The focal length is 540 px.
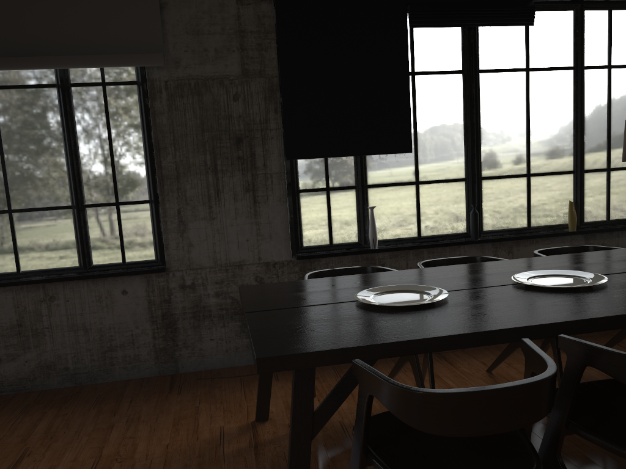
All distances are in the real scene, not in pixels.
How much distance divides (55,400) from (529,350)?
3.94 metres

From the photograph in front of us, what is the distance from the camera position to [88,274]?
4.75 meters

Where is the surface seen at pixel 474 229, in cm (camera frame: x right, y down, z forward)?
(159, -22, 532)

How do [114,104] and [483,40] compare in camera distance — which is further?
[483,40]

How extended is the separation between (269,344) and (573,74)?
15.4 feet

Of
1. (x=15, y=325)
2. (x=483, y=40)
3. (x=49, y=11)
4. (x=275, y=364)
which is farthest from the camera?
(x=483, y=40)

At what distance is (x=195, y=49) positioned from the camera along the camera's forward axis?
185 inches

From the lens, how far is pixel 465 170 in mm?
5373

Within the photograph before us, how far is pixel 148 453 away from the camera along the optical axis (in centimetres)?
355

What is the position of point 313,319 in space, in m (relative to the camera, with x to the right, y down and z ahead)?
(0.00, 0.35, 2.76)

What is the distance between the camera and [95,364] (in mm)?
4868

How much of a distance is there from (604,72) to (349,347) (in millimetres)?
4824

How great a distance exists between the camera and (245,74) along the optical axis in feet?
15.7

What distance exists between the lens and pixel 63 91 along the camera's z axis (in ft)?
15.1

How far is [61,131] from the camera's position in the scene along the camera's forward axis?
4675mm

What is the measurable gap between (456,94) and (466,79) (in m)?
0.17

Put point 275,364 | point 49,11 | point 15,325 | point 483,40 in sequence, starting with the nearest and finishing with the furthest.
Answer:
point 275,364, point 49,11, point 15,325, point 483,40

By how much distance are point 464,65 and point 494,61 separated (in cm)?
33

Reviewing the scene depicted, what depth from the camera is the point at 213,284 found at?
4.97 metres

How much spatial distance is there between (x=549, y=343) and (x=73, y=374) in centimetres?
406

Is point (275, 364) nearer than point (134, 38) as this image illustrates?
Yes

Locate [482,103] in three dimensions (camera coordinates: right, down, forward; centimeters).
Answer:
(166, -146, 532)

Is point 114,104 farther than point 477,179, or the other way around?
point 477,179
